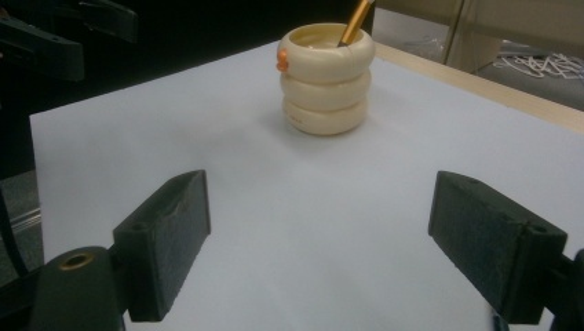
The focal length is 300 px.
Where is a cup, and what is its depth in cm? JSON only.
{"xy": [325, 77], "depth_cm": 29.5}
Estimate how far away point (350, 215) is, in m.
0.261
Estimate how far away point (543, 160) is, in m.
0.298
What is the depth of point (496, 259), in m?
0.070
